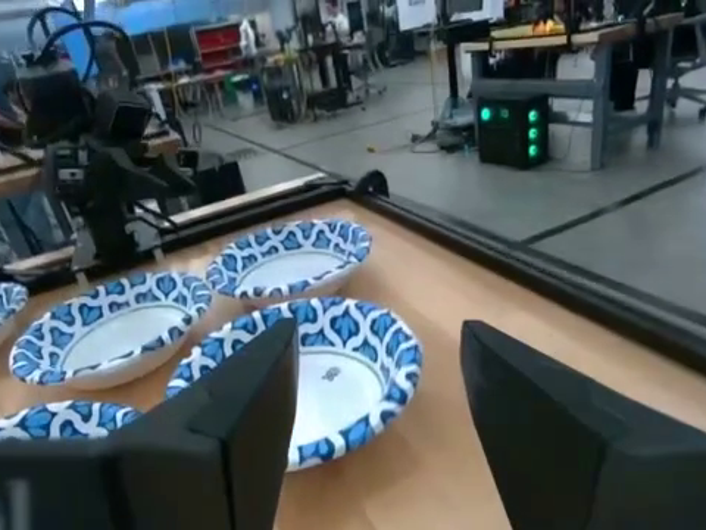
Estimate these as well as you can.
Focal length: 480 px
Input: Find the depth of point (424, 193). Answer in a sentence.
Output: Point (424, 193) has a depth from the camera of 405.7 cm.
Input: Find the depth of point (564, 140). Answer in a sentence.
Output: Point (564, 140) has a depth from the camera of 458.3 cm.
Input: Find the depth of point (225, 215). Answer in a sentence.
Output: Point (225, 215) has a depth from the camera of 80.7 cm.
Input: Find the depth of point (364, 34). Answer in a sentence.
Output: Point (364, 34) has a depth from the camera of 587.6 cm.
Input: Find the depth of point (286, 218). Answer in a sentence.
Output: Point (286, 218) has a depth from the camera of 78.5 cm.
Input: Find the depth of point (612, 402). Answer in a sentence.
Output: Point (612, 402) has a depth from the camera of 7.0 cm.
